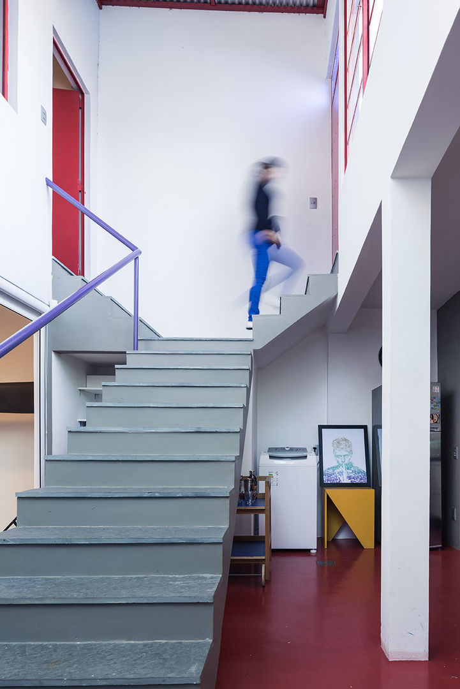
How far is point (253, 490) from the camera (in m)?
5.145
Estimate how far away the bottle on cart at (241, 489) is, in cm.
510.5
